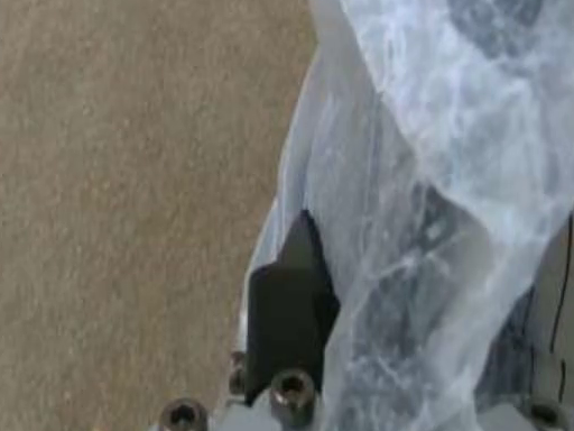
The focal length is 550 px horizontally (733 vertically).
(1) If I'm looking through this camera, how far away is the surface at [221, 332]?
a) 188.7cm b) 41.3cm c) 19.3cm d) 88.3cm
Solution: b
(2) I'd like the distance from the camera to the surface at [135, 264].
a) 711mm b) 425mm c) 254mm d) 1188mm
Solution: b
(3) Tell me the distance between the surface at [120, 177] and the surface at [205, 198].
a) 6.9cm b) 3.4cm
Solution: a
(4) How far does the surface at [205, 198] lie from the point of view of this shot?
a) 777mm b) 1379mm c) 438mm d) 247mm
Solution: c
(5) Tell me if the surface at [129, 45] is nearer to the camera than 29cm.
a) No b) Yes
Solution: a
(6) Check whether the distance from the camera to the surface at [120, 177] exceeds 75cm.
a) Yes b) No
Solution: b
